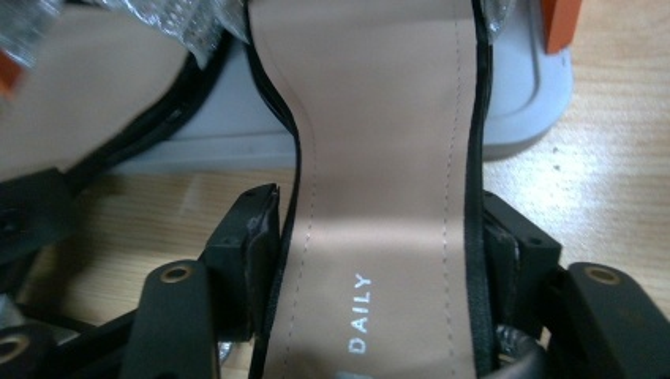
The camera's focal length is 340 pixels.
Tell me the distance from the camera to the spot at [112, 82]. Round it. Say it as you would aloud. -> Fourteen centimetres
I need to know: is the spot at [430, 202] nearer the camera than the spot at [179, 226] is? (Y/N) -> Y
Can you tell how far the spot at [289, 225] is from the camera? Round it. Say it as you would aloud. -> Eight centimetres
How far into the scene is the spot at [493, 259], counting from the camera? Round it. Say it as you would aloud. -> Eight centimetres
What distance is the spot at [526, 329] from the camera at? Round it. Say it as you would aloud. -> Seven centimetres
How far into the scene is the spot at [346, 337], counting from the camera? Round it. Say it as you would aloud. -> Seven centimetres
